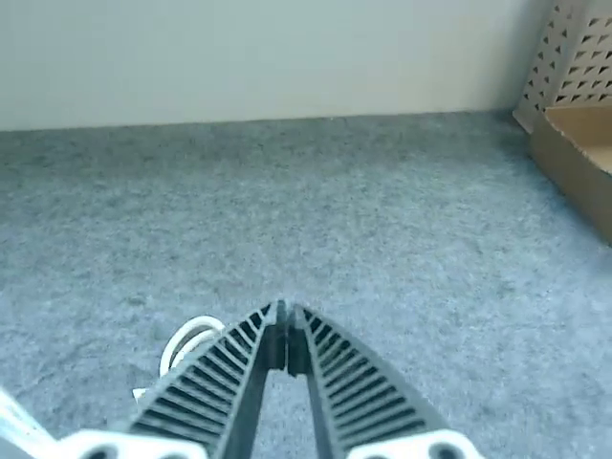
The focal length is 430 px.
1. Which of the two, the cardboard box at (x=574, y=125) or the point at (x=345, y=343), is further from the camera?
cardboard box at (x=574, y=125)
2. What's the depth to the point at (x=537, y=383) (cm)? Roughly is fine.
27
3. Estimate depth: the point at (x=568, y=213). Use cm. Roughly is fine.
40
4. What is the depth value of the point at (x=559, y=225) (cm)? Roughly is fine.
39
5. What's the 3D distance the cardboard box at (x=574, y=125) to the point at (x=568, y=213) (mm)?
125
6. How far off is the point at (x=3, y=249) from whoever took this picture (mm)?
351
